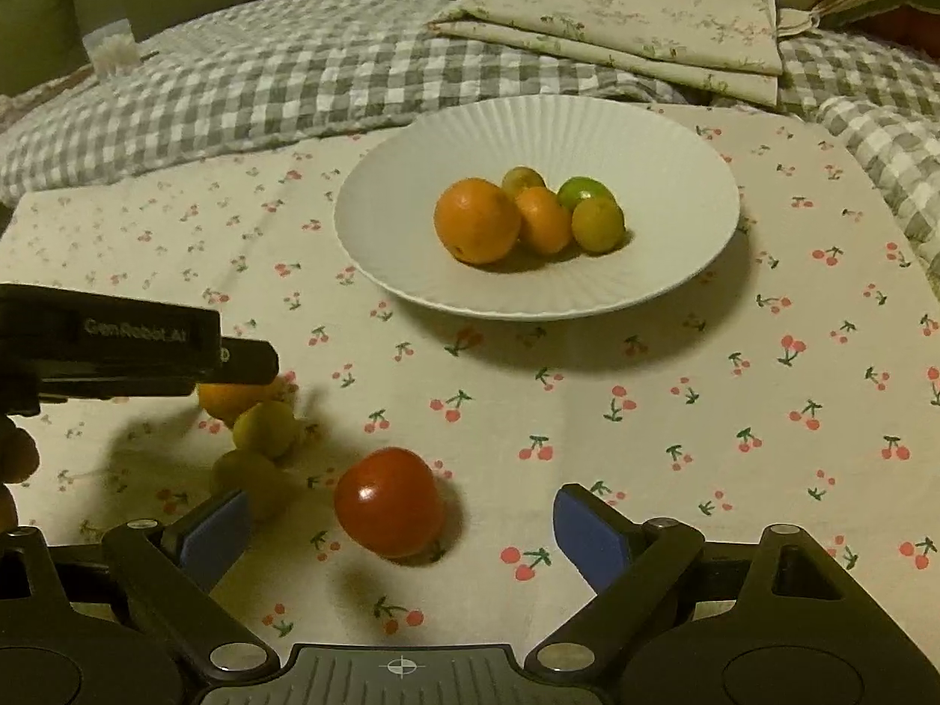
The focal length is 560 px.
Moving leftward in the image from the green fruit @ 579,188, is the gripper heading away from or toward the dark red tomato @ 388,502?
toward
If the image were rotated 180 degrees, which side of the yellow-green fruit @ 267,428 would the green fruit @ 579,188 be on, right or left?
left
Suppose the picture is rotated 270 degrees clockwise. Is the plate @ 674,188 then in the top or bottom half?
top
